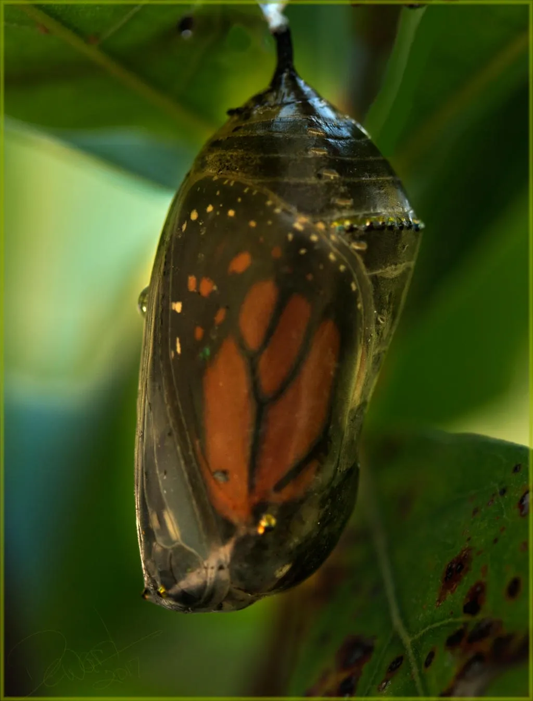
Operator: Please work out how wide the butterfly pupa casing at <266, 345> is. (Unit: centimetres) Number only.
Robot: 1.1
Operator: How far does the butterfly pupa casing at <266, 345> extend at its longest, in centimetres? Number only.
Robot: 2.8
